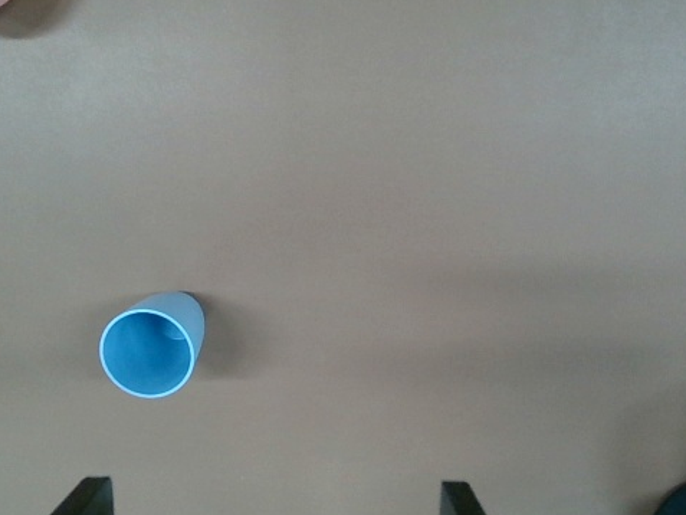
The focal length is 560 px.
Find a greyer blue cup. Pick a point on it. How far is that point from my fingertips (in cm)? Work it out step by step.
Where the fingertips would meet: pixel (282, 494), depth ≈ 16.4 cm
Greyer blue cup: pixel (150, 345), depth ≈ 53.7 cm
Ahead = object depth - fingertip depth = 53.7 - 16.4 = 37.3 cm
Right of the fingertips ≈ -15.2 cm
Down from the fingertips ≈ -0.7 cm
Straight-line distance = sqrt(ahead^2 + right^2 + down^2) = sqrt(37.3^2 + (-15.2)^2 + (-0.7)^2) = 40.3 cm
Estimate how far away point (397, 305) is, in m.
0.559
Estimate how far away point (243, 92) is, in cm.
50.7
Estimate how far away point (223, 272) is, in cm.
54.9
